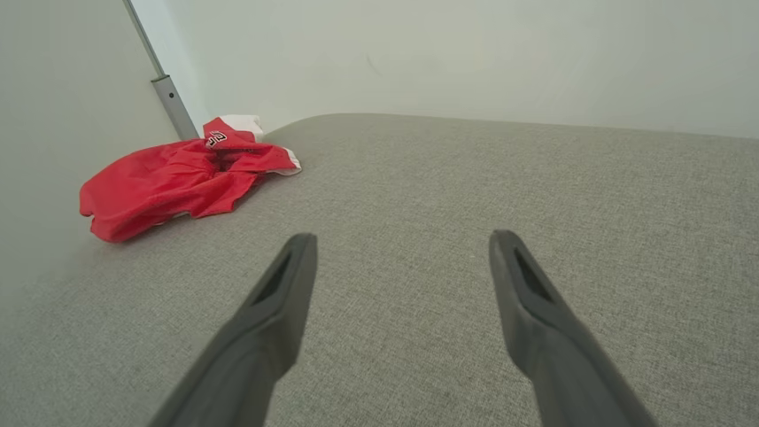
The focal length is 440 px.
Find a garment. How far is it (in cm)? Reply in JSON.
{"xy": [174, 183], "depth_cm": 40.1}
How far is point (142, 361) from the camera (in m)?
0.263
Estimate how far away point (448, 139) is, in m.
0.426
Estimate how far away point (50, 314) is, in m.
0.336
